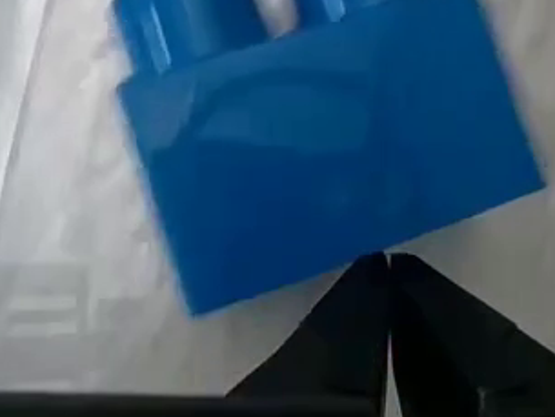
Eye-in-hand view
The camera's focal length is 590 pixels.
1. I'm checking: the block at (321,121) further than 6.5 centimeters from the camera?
Yes.
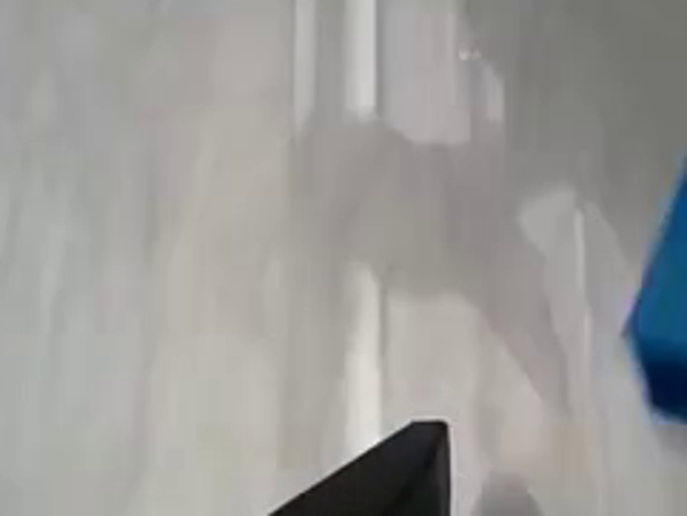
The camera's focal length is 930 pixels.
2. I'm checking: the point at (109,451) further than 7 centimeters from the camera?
Yes.
